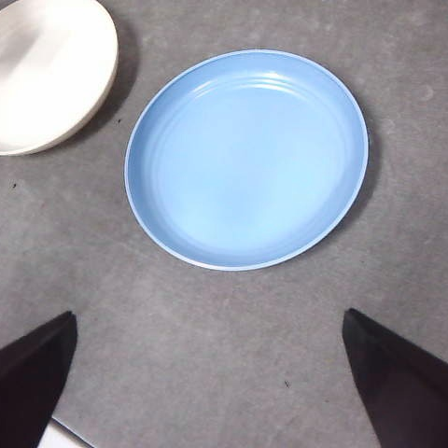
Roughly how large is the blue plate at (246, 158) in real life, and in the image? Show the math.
Physical size ≈ 19.7 cm
Edges: (126, 160), (367, 160)
Size in pixels = 367 - 126 = 241 px
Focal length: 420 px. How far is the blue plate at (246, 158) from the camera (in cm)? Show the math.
Distance from the camera = focal length * physical size / size in pixels = 420 * 19.7 / 241 = 34.3 cm
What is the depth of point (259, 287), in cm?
32.9
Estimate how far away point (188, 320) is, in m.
0.333
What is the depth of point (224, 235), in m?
0.343
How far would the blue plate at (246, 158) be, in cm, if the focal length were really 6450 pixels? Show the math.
Distance from the camera = focal length * physical size / size in pixels = 6450 * 19.7 / 241 = 527.2 cm
